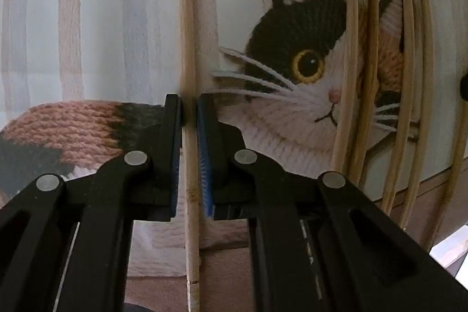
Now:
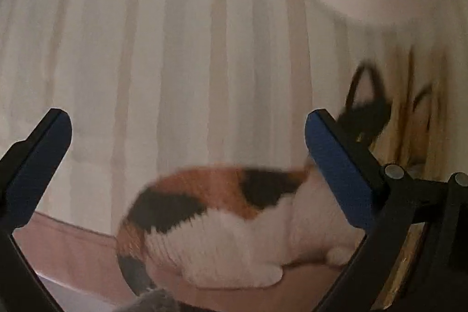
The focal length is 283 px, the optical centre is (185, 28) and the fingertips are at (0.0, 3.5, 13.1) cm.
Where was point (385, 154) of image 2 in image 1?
[343, 81]
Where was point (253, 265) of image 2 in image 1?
[156, 248]
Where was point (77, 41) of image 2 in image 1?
out of view
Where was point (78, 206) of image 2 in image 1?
out of view
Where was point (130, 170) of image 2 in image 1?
out of view
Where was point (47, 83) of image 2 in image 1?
out of view
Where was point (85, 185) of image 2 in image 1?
out of view
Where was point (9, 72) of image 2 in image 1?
out of view
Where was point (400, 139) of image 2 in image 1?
[363, 58]
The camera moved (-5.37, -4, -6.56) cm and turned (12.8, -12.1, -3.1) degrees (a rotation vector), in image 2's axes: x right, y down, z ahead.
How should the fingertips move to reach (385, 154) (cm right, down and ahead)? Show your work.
Match in image 1: (343, 81)
Lens distortion: too large to triangulate
Estimated depth ≈ 16.6 cm
Right of the camera ≈ 15.8 cm
Down from the camera ≈ 9.9 cm
Offset = (right, down, depth) - fingertips = (15.8, 9.9, 16.6) - (0.0, 3.5, 13.1) = (15.8, 6.4, 3.5) cm
Between the fingers? no
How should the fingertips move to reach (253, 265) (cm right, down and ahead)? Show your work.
Match in image 1: (156, 248)
Lens distortion: too large to triangulate
Estimated depth ≈ 15.9 cm
Right of the camera ≈ 5.3 cm
Down from the camera ≈ 18.6 cm
Offset = (right, down, depth) - fingertips = (5.3, 18.6, 15.9) - (0.0, 3.5, 13.1) = (5.3, 15.1, 2.8) cm
Between the fingers? no
